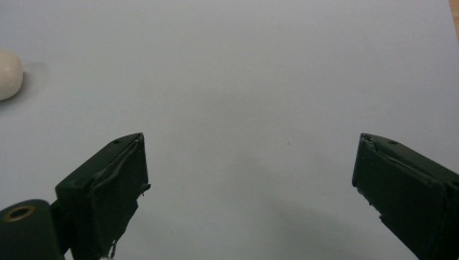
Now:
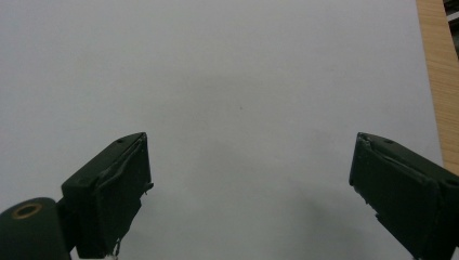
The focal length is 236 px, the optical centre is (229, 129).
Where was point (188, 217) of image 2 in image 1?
[241, 246]
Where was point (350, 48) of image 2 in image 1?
[391, 87]
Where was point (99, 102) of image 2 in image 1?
[157, 131]
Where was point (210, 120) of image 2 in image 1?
[259, 154]
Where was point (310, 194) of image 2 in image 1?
[356, 232]
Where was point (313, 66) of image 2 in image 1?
[355, 104]
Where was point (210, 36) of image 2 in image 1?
[256, 72]
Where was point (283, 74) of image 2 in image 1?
[326, 111]
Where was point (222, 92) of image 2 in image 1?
[269, 127]
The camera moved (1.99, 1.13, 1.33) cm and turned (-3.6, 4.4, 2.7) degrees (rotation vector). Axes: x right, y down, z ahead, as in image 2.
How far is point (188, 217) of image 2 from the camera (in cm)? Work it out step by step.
Match in image 1: (241, 246)
Lens distortion: small
Without the rotation = (241, 246) rotated by (3.6, -4.4, -2.7) degrees = (228, 228)
Disparity in x = 228 − 188 = 40 px
Pixels from centre = 228 − 229 = -1 px
Depth = (focal length × move right − pixels from centre × move ahead) ÷ disparity = (236 × 1.99 − (-1) × 1.33) ÷ 40 = (469.64 − (-1.33)) ÷ 40 = 470.97 ÷ 40 = 11.8 cm
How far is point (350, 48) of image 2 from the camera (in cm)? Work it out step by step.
Match in image 1: (391, 87)
Lens distortion: small
Without the rotation = (391, 87) rotated by (3.6, -4.4, -2.7) degrees = (365, 67)
Disparity in y = 67 − 48 = 19 px
Pixels from centre = 67 − 129 = -62 px
Depth = (focal length × move down − pixels from centre × move ahead) ÷ disparity = (236 × 1.13 − (-62) × 1.33) ÷ 19 = (266.68 − (-82.46)) ÷ 19 = 349.14 ÷ 19 = 18.4 cm
